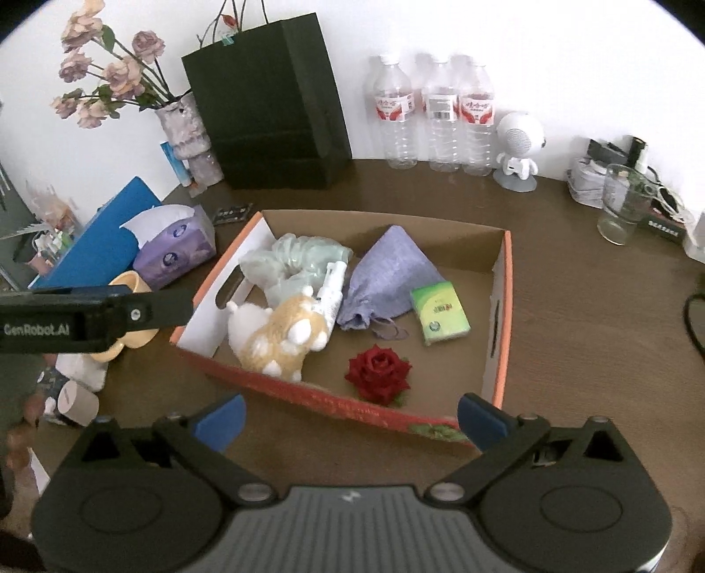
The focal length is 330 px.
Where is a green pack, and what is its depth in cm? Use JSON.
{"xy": [441, 313], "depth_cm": 34.3}
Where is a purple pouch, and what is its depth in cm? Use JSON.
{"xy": [388, 278], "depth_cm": 36.1}
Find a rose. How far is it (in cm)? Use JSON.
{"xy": [379, 375], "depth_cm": 29.9}
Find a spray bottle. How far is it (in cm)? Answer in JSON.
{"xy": [331, 291], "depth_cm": 36.5}
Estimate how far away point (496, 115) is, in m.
0.454
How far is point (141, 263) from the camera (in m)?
0.453
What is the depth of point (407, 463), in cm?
28.2
